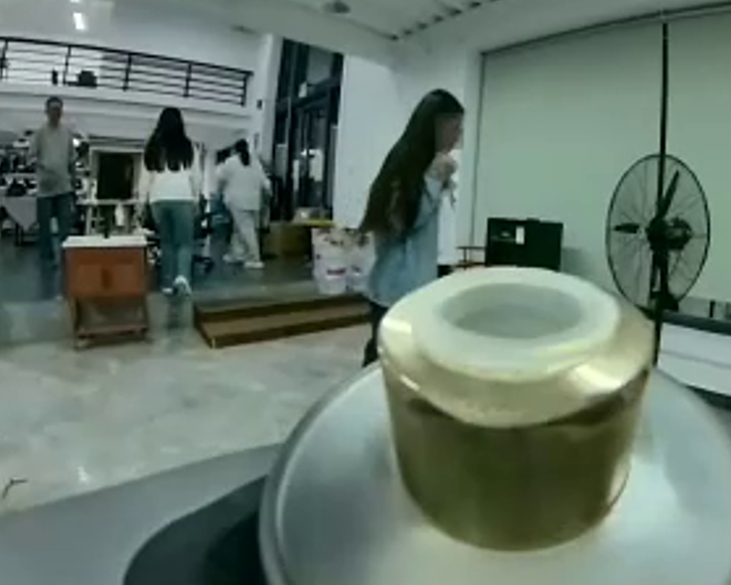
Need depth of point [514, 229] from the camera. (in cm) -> 243.1
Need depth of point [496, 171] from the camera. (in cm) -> 327.2
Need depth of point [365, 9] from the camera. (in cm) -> 325.1
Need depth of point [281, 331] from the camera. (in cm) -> 344.0
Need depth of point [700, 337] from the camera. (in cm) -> 184.9
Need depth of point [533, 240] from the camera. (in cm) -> 239.2
